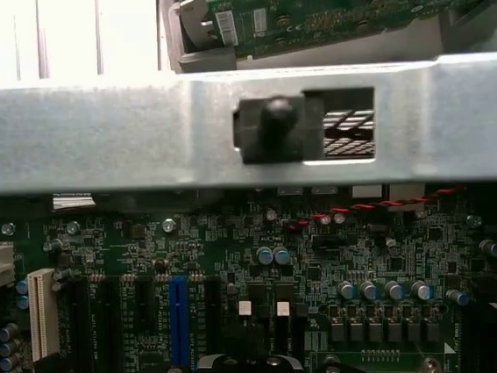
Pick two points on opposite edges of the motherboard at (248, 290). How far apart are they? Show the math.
True size: about 27.0 cm
Edge pixels: (7, 299), (465, 282)
Apparent size = sqrt((465 - 7)^2 + (299 - 282)^2) = 458 px
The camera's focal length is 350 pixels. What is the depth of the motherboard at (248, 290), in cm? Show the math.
Distance from the camera = focal length * true size / apparent size = 350 * 27.0 / 458 = 20.6 cm
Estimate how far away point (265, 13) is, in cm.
15.1
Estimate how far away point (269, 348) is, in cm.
20.0
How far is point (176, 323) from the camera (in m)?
0.20
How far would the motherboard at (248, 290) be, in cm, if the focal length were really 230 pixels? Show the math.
Distance from the camera = focal length * true size / apparent size = 230 * 27.0 / 458 = 13.6 cm
